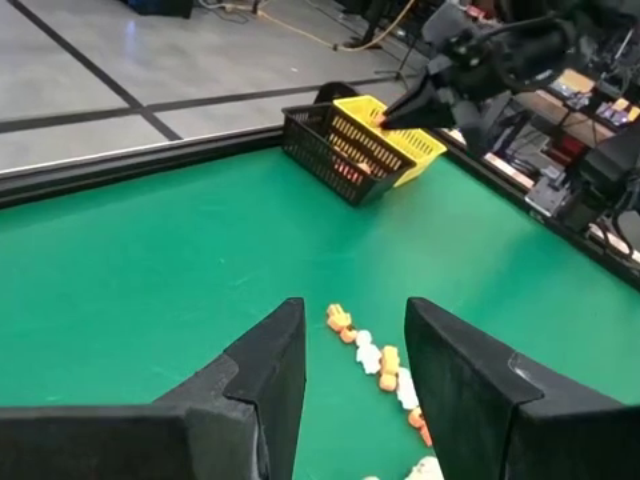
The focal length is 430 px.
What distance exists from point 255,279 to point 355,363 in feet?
0.359

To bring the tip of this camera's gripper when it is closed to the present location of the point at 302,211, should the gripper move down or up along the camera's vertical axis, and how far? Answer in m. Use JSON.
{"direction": "up", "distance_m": 0.051}

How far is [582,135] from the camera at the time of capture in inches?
65.52

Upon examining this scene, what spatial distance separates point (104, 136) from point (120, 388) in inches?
69.02

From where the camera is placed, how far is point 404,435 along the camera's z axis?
1.035 ft

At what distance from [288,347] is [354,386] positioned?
0.271m

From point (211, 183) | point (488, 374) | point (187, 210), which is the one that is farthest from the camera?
point (211, 183)

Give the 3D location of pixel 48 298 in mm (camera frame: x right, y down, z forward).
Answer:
(-181, 39, 285)

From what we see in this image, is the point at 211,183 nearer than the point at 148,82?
Yes

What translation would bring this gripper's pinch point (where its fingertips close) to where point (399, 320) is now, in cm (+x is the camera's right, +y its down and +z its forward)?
(6.5, 5.6, 29.6)

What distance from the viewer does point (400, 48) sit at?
4.404 m

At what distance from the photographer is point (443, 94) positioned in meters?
0.423

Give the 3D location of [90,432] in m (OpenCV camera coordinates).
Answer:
(-0.019, 0.016, 0.035)

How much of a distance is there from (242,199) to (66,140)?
154.2cm

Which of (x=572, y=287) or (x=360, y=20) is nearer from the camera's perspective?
(x=572, y=287)

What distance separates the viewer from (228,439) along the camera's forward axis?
0.154 ft

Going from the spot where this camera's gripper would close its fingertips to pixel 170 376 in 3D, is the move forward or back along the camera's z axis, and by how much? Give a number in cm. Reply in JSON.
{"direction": "forward", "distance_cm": 17.0}

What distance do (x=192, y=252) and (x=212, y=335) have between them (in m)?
0.084

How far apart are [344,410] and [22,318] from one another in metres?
0.223

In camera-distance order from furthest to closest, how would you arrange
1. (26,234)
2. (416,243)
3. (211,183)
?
(416,243) > (211,183) > (26,234)

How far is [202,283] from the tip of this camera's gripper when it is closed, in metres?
0.259

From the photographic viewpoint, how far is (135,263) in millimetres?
334

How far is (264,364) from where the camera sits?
2.77 inches

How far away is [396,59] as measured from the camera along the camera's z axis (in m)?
4.168

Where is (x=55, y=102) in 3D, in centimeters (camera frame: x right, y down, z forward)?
(-111.6, -58.2, 180.0)

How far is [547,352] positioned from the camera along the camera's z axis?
460mm

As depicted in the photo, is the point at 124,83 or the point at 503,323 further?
the point at 124,83
